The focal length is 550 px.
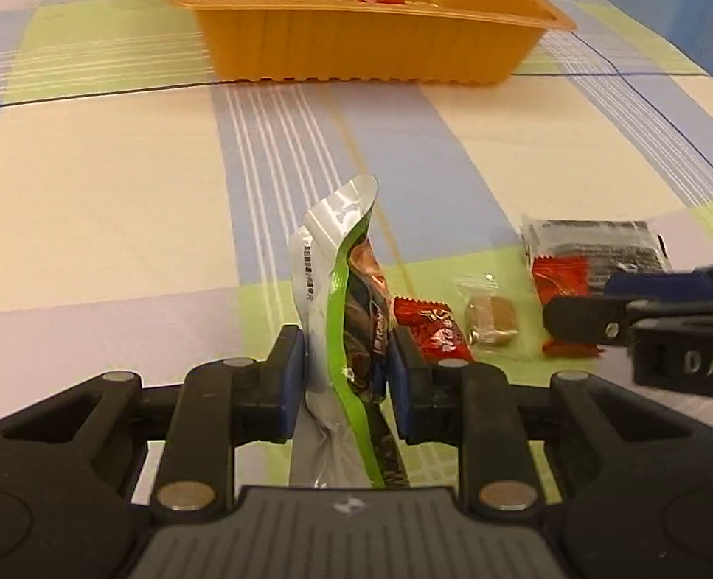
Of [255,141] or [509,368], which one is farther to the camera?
[255,141]

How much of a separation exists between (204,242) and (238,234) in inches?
0.67

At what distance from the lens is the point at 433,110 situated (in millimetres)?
352

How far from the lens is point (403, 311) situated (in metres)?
0.223

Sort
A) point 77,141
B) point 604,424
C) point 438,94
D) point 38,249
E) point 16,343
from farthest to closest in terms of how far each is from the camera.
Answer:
point 438,94 → point 77,141 → point 38,249 → point 16,343 → point 604,424

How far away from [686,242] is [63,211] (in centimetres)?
35.9

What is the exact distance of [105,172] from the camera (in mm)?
273

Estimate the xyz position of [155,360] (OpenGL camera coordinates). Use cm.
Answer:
(-7.9, -3.0, -20.9)

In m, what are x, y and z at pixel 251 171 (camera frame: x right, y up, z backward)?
(-0.057, 0.063, -0.289)

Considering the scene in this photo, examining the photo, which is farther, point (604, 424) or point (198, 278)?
point (198, 278)

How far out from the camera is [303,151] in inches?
12.04

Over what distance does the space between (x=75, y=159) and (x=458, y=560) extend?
295mm

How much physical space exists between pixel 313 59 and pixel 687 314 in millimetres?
273

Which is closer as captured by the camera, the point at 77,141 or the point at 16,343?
the point at 16,343

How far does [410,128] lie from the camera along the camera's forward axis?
0.335 meters

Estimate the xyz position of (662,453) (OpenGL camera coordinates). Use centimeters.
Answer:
(4.3, -2.5, -6.7)

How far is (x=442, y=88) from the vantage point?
375 millimetres

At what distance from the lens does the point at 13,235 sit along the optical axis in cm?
23.5

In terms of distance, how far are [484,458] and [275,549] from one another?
0.104 ft

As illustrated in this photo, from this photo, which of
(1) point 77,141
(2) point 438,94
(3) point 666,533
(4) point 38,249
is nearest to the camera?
(3) point 666,533

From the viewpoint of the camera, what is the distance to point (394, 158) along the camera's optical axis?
1.031 feet

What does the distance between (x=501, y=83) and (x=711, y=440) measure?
0.377 metres

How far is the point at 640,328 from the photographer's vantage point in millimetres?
149
